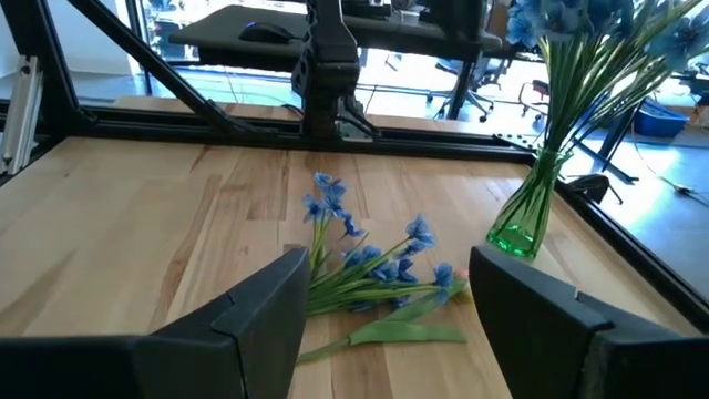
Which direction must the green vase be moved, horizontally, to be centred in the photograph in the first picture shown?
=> left
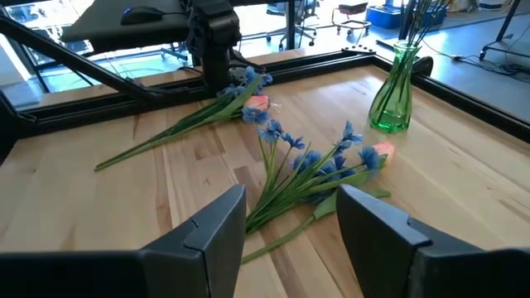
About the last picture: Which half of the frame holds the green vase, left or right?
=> right
